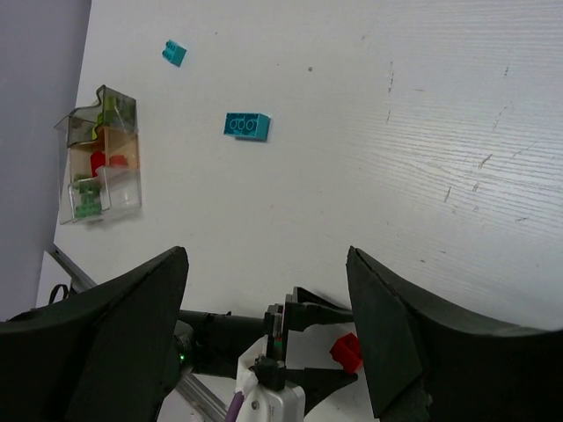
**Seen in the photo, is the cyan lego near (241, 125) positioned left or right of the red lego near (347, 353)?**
left

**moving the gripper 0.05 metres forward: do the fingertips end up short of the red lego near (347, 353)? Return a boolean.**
false

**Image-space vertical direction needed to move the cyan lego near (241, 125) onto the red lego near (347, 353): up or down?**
down

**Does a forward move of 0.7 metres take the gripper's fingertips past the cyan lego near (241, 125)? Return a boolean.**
true

